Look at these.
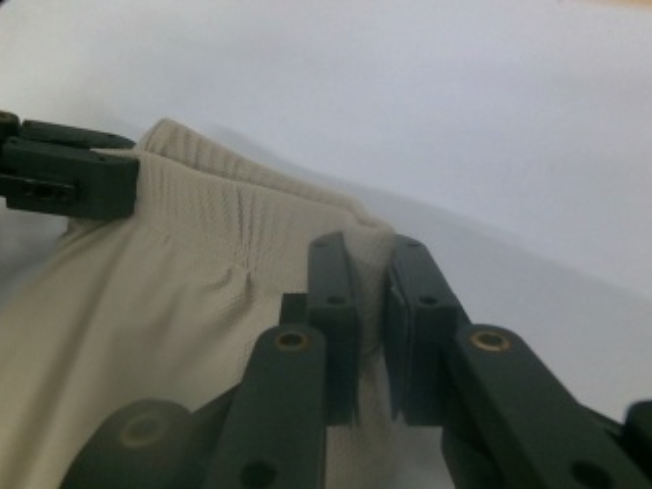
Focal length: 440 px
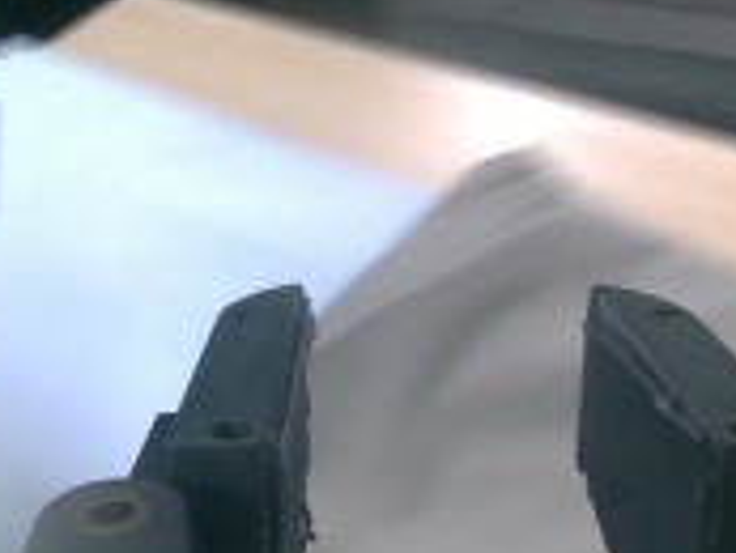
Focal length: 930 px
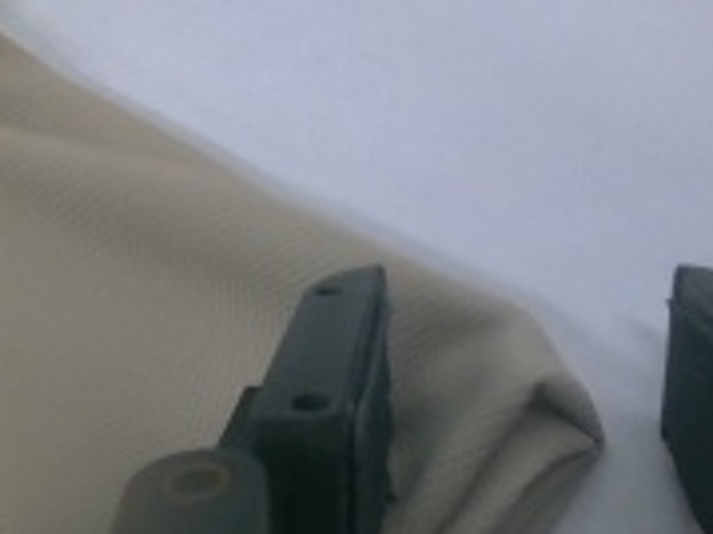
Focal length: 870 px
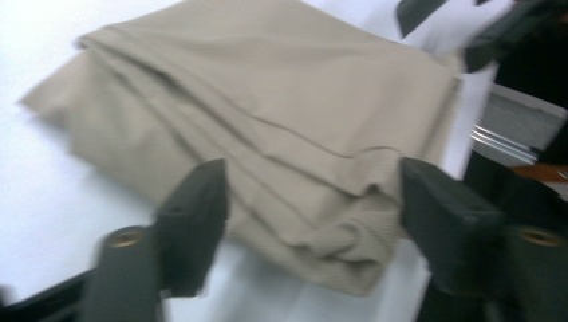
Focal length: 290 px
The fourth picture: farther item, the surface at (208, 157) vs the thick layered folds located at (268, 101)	The thick layered folds located at (268, 101).
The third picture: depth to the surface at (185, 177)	120 millimeters.
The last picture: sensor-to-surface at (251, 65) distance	193 millimeters.
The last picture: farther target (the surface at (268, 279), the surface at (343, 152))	The surface at (343, 152).
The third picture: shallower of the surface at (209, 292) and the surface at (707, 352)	The surface at (707, 352).
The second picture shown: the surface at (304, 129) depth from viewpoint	456 millimeters.
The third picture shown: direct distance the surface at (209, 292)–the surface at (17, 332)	25 millimeters.
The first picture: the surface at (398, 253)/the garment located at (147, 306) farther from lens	The garment located at (147, 306).
